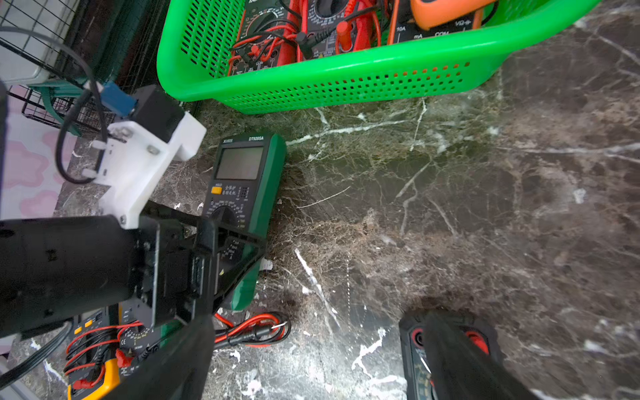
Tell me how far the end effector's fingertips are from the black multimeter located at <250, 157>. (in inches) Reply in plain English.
7.5 inches in a straight line.
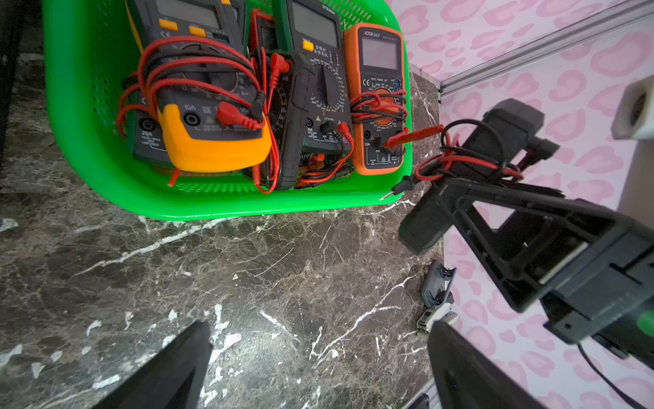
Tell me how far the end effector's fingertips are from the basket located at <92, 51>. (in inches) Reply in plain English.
8.5 inches in a straight line.
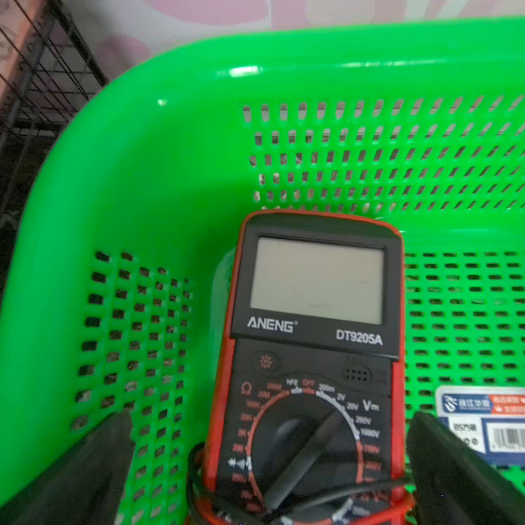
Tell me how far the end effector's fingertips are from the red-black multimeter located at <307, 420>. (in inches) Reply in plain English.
1.5 inches in a straight line.
